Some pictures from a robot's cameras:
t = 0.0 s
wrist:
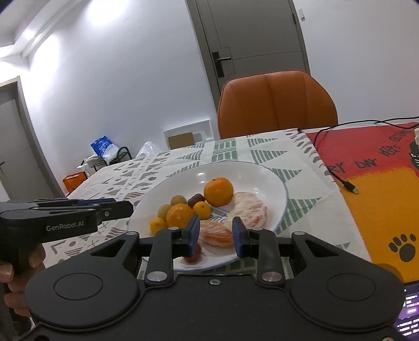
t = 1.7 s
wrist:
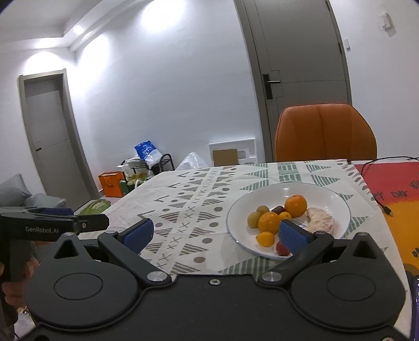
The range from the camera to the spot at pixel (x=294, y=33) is fifty-one inches.
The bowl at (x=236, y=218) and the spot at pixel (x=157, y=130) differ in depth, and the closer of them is the bowl at (x=236, y=218).
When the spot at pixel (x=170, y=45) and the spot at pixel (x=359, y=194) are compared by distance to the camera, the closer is the spot at pixel (x=359, y=194).
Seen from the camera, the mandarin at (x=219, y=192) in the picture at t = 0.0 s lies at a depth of ten inches.
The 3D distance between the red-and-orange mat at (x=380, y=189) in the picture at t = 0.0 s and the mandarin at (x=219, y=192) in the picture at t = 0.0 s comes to ten inches.
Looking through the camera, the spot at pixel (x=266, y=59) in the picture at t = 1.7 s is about fifty-eight inches away.
